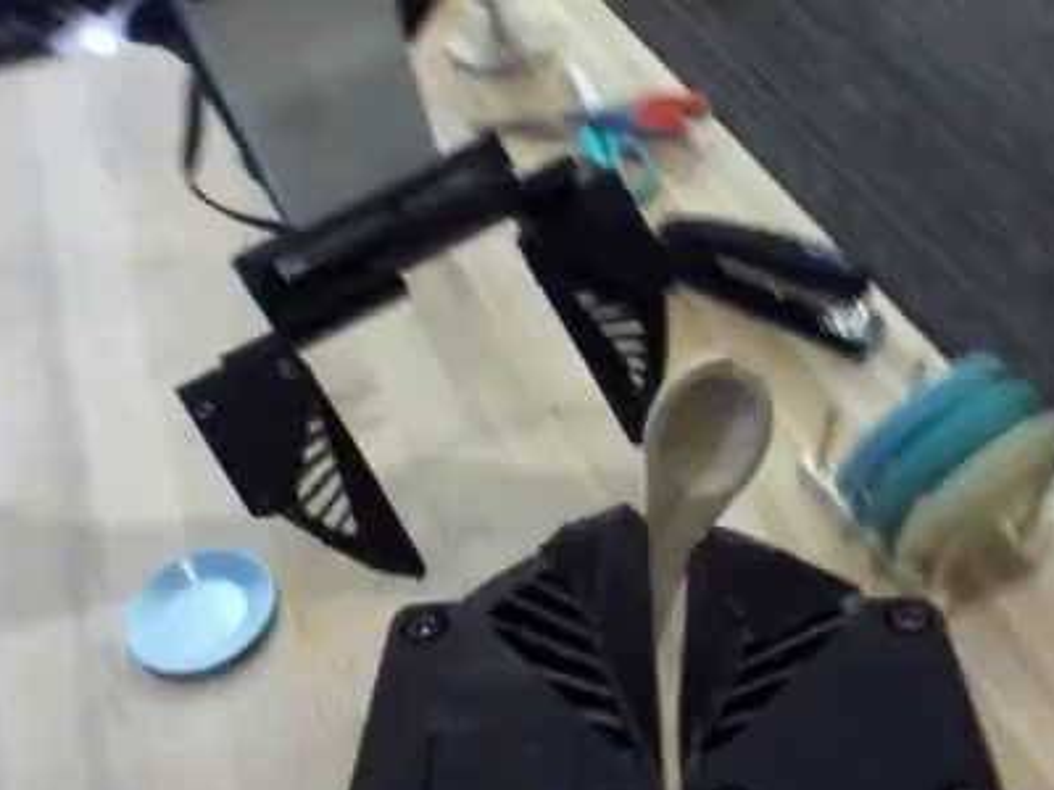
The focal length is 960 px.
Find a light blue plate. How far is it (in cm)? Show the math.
Pixel: (201, 612)
Endpoints: (125, 613), (275, 613)
Apparent span = 275 - 125 = 150 px
Physical span: about 8.2 cm
Distance from the camera = focal length * physical span / apparent span = 960 * 8.2 / 150 = 52.5 cm
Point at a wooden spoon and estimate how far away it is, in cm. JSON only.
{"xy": [696, 475], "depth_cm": 20.2}
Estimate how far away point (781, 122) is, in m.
2.145
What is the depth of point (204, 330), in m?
0.675
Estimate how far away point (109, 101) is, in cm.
86.1
